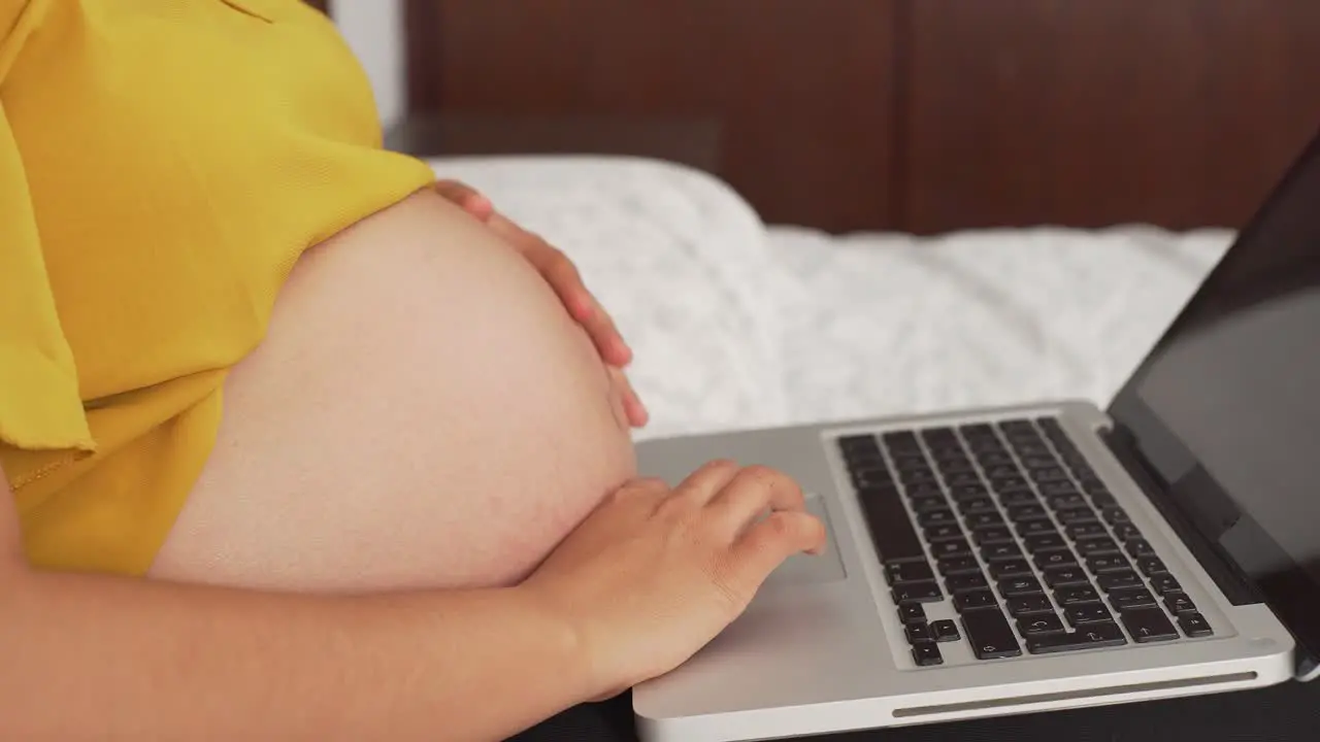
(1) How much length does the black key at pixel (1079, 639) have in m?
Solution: 0.034
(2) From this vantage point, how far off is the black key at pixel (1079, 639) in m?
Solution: 0.698
